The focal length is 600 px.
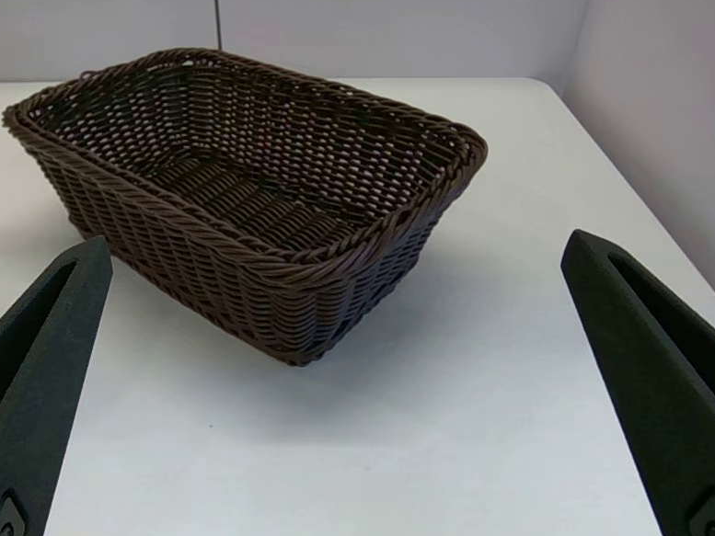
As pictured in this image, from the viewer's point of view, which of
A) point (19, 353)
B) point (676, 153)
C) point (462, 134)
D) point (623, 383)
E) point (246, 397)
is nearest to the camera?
point (19, 353)

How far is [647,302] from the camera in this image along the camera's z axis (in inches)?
4.25

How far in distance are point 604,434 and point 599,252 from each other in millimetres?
248

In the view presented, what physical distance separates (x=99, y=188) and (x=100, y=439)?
147mm

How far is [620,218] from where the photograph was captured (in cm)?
49.8

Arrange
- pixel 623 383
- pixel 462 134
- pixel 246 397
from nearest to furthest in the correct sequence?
pixel 623 383 → pixel 246 397 → pixel 462 134

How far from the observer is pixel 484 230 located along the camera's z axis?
476 mm

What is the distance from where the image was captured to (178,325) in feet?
1.235

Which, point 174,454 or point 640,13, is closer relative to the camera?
point 174,454

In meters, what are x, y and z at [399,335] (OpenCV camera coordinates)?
(0.025, 0.043, 0.383)

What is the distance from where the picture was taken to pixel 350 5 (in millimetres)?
656

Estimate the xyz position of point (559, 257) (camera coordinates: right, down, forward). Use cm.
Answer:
(14.4, -0.7, 45.3)

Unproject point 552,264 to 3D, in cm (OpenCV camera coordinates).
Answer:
(13.7, -0.2, 44.6)

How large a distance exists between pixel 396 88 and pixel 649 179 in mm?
277

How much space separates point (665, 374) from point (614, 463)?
25.3 centimetres

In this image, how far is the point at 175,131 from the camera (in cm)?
52.0

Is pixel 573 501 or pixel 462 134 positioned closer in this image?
pixel 573 501

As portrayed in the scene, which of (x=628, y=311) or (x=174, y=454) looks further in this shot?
(x=174, y=454)

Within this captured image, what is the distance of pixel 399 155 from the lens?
0.426 m

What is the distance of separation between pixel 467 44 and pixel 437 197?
0.416 meters

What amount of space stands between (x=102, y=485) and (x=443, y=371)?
20.0 cm

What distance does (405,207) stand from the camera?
334 millimetres

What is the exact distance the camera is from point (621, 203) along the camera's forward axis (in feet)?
1.690
